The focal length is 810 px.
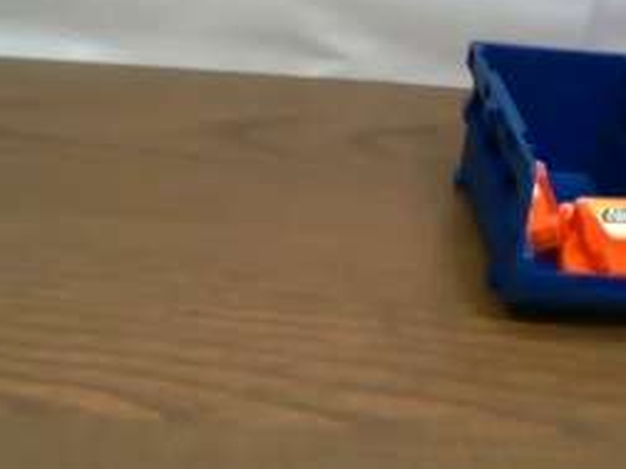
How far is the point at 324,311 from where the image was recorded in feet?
1.264

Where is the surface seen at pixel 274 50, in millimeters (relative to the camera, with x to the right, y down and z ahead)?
(-28, -135, 590)

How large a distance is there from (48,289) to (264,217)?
12.5cm

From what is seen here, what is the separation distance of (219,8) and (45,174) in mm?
188

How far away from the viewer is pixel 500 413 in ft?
1.111

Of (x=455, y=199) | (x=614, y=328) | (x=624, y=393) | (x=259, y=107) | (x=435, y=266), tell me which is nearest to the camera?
(x=624, y=393)

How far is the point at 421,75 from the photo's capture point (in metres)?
0.600

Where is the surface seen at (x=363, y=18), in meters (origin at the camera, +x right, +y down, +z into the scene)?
(0.036, -0.154, 0.575)

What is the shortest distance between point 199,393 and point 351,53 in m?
0.333

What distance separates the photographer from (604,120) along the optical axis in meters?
0.479

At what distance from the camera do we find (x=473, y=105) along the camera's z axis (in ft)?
1.480

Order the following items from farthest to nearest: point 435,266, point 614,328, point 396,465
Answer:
point 435,266 > point 614,328 > point 396,465

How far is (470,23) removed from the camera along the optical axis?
1.890ft

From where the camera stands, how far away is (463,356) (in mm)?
366

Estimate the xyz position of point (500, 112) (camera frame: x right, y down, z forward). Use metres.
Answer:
(0.092, -0.060, 0.396)

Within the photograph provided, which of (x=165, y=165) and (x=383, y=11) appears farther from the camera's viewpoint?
(x=383, y=11)

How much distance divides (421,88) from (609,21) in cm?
14.0

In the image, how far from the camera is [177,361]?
0.349 meters

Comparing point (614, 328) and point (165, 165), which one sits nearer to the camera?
point (614, 328)

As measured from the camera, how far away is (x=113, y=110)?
1.765ft

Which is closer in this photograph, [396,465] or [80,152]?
[396,465]

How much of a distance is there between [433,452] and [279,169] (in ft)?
0.741

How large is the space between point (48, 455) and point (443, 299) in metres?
0.198
